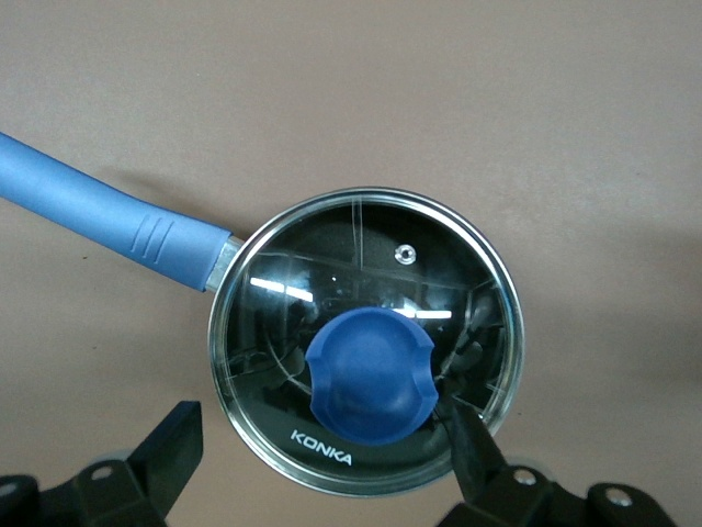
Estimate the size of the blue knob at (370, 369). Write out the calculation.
Physical size ≈ 5.7 cm
Edges: (365, 307), (377, 445)
Size in pixels = √((377 − 365)² + (445 − 307)²) = 139 px
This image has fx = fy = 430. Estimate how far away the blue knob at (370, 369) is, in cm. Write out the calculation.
Distance from the camera = focal length × physical size / size in pixels = 430 × 5.7 / 139 = 17.6 cm
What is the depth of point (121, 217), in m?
0.218
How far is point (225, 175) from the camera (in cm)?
30.4
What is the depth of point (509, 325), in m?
0.217
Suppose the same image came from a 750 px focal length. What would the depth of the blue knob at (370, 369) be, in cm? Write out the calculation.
Distance from the camera = focal length × physical size / size in pixels = 750 × 5.7 / 139 = 30.8 cm
